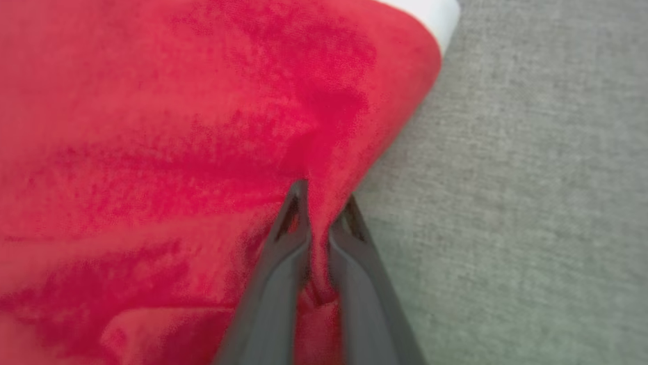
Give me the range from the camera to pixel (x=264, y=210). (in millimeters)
97 millimeters
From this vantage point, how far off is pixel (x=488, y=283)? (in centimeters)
8.7 centimeters
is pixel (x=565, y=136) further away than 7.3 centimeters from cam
yes
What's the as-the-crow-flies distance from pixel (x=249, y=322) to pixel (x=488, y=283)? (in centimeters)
6.1 centimeters
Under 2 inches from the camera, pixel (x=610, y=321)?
no
